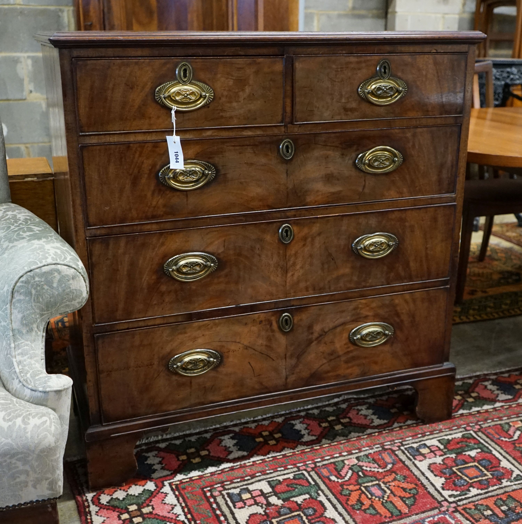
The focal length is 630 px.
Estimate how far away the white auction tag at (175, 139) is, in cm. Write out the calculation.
Edges: (172, 107), (179, 169)
Actual size ≈ 13.7 cm
Apparent size = sqrt((179 - 172)^2 + (169 - 107)^2) = 62 px
Distance = focal length * actual size / apparent size = 630 * 13.7 / 62 = 139.2 cm
